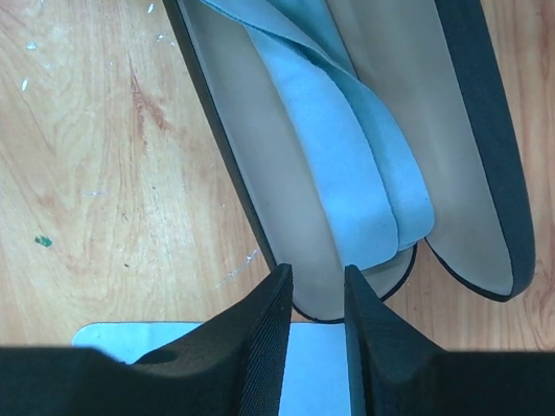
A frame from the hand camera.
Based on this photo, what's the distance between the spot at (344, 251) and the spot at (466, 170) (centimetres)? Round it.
5 centimetres.
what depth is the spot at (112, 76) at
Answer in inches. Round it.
7 inches.
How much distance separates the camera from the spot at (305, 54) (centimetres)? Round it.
15 centimetres.
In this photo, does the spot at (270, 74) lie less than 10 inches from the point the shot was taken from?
Yes.
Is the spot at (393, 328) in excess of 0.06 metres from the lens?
Yes.
